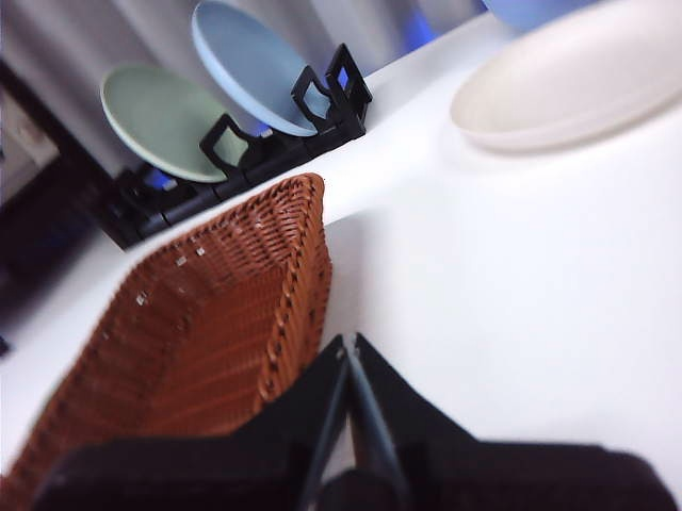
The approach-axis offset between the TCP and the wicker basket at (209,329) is 238 millimetres.
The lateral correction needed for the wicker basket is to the left.
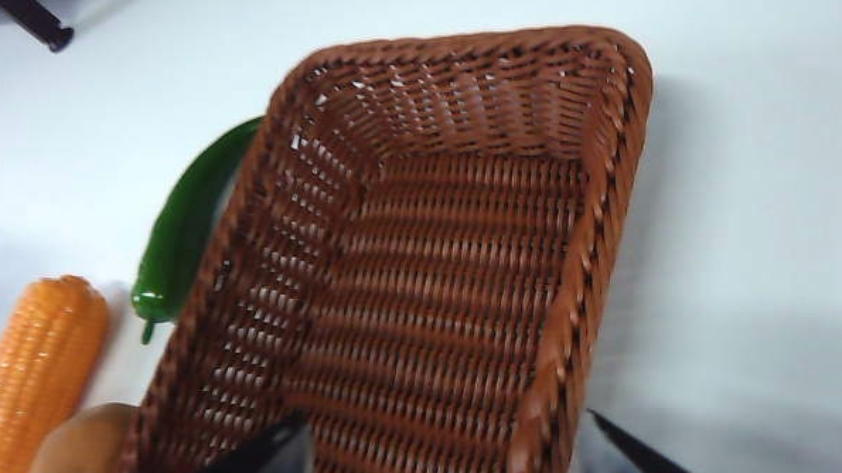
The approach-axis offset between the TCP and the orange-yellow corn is 238 millimetres.
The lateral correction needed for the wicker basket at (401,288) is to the left.
